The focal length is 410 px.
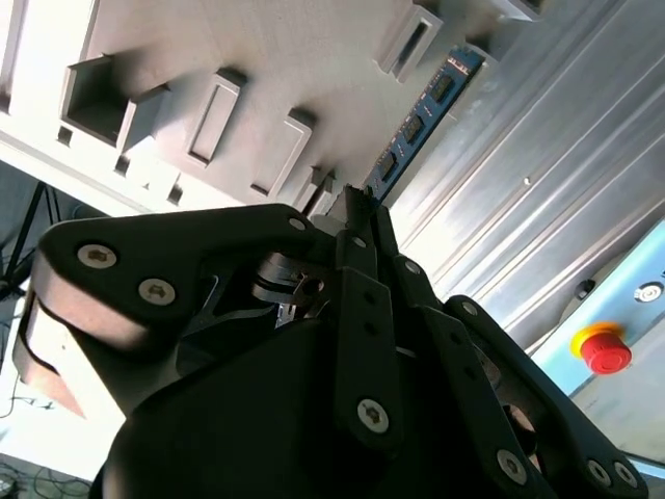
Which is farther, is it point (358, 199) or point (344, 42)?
point (344, 42)

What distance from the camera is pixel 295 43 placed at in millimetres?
230

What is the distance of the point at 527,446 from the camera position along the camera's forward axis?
9.4 centimetres

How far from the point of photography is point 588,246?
298 millimetres

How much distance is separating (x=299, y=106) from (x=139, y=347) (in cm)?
20.6

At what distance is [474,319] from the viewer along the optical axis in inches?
4.60

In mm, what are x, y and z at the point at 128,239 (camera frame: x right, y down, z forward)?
(-40, -1, 82)

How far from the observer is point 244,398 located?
0.066 metres

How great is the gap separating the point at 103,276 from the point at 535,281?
0.315 m

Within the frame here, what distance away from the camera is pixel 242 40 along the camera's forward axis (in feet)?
0.757

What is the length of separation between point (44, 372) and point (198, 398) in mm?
46

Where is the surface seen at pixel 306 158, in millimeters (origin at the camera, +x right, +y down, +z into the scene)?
(-16, -57, 267)

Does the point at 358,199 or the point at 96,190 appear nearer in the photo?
the point at 358,199

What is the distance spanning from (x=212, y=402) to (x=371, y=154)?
22.2 centimetres

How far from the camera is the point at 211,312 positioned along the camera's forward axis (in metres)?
0.097

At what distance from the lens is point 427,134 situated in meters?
0.143

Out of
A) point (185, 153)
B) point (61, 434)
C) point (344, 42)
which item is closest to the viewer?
point (344, 42)
